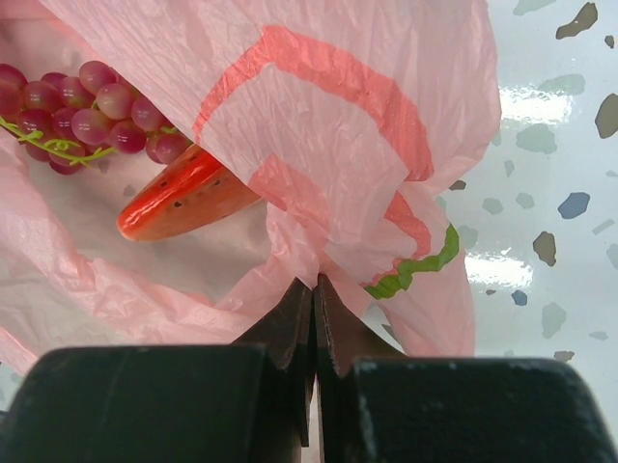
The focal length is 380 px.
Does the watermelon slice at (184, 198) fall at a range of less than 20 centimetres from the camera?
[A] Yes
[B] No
A
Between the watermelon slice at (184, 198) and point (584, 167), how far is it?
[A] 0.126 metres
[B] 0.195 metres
B
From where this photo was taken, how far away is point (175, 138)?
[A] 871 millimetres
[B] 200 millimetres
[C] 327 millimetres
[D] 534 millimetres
B
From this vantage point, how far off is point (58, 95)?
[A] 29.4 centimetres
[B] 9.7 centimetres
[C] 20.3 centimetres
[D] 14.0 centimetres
C
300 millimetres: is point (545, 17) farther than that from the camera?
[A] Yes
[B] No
B
